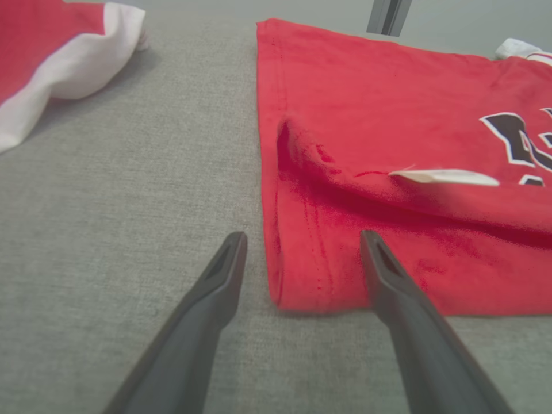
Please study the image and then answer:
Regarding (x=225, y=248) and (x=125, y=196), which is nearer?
(x=225, y=248)

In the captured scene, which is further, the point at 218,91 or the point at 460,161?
the point at 218,91

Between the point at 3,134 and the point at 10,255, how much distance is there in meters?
0.075

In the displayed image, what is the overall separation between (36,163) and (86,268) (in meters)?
0.073

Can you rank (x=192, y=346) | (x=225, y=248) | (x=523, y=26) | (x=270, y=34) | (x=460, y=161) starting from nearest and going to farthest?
(x=192, y=346) < (x=225, y=248) < (x=460, y=161) < (x=270, y=34) < (x=523, y=26)

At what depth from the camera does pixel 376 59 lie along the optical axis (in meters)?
0.223

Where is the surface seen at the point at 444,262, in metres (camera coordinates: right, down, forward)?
(0.074, 0.024, 0.115)

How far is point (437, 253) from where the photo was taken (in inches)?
4.62

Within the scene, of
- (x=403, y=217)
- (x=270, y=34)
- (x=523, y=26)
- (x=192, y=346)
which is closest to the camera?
(x=192, y=346)

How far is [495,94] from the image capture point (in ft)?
0.659

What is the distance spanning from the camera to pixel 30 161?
153 millimetres

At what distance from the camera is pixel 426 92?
201 millimetres

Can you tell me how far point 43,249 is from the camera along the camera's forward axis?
124 millimetres

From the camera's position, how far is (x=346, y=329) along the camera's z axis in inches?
4.15

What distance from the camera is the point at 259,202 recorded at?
0.453 ft

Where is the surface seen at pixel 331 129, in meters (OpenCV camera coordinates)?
(0.033, -0.046, 0.168)

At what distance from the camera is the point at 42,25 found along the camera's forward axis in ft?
0.525

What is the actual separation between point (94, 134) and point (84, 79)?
0.034 metres

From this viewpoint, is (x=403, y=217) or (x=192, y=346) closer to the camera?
(x=192, y=346)

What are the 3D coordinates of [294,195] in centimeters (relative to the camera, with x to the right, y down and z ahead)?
(0.9, -0.5, 13.3)

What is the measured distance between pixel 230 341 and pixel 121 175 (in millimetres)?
97

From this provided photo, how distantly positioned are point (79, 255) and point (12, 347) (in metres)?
0.038

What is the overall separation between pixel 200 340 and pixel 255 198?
8.0cm
